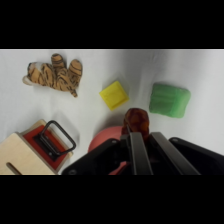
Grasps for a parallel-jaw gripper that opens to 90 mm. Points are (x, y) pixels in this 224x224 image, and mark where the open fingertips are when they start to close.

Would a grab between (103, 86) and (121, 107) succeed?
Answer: Yes

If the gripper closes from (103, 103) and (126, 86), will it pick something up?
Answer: Yes

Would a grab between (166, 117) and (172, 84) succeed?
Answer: Yes

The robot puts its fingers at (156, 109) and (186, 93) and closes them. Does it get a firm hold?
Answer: No

